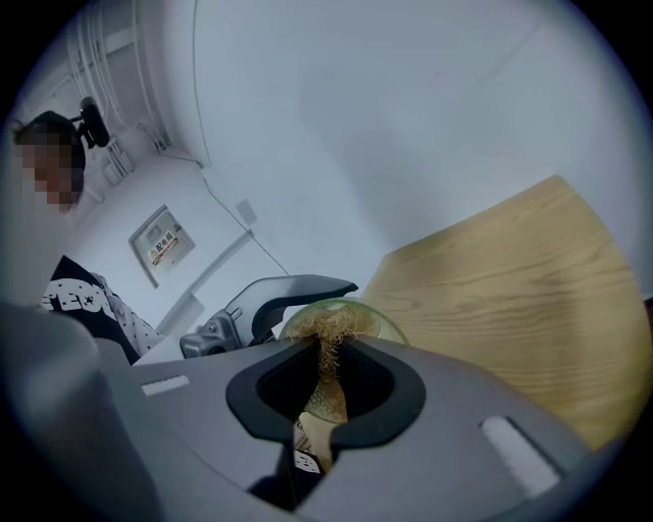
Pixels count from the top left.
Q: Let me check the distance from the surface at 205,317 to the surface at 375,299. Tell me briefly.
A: roughly 119.7 centimeters
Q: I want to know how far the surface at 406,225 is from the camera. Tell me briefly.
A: Close to 45.8 centimeters.
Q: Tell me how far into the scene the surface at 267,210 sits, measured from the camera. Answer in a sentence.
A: The camera is 95.3 centimeters from the surface at 267,210.
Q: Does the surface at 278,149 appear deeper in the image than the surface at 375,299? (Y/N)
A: Y.
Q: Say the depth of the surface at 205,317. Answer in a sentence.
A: I'd say 92.9 centimeters.
